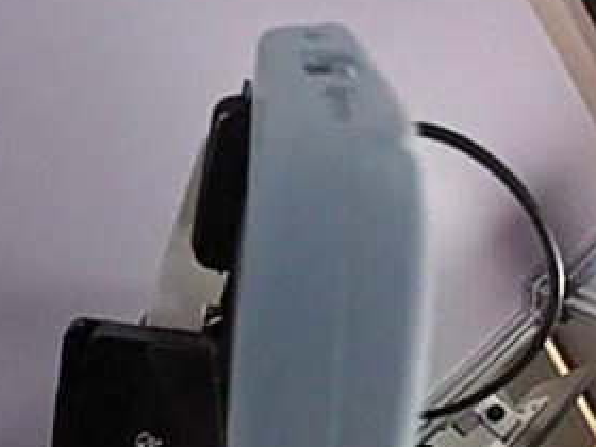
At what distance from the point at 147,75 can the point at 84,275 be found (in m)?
0.213

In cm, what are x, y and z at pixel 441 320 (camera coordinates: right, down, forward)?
(17.8, 12.0, 88.6)

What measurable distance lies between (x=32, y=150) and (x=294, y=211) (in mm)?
677

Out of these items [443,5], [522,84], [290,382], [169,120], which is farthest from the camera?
[522,84]

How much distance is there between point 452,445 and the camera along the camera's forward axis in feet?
2.925

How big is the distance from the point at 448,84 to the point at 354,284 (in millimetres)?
810

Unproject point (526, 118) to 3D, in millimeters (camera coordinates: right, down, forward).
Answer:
(287, -130, 874)

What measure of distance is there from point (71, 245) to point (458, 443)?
0.544 metres

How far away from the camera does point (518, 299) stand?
0.921 meters

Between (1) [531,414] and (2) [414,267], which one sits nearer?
(2) [414,267]

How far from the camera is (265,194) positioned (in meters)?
0.053

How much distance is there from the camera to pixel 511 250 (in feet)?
2.965

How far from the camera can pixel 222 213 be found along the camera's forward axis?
0.639 ft

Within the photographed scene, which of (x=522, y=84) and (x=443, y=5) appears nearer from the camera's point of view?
(x=443, y=5)

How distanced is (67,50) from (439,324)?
543 millimetres

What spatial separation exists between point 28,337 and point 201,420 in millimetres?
592

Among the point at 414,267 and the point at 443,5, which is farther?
the point at 443,5

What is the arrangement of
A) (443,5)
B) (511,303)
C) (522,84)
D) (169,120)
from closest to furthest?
(169,120), (443,5), (522,84), (511,303)

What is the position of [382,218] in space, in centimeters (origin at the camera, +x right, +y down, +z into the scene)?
(0.6, 0.0, 5.2)

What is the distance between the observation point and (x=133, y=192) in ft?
2.357

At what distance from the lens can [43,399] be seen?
72.7 centimetres

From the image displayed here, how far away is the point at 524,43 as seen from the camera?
2.803 feet

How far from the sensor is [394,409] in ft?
0.171
